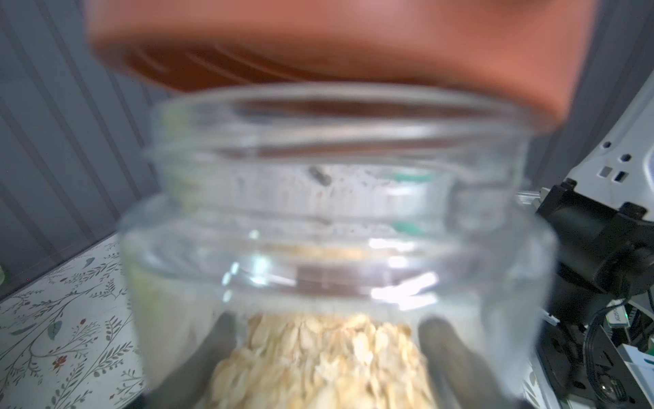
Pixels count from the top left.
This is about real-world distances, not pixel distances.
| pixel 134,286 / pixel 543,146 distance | 0.73 metres. |
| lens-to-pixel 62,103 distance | 0.41 metres. |
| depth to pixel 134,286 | 0.23 metres. |
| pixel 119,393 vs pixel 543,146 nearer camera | Pixel 119,393. |
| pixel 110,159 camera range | 0.49 metres. |
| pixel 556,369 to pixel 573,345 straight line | 0.04 metres. |
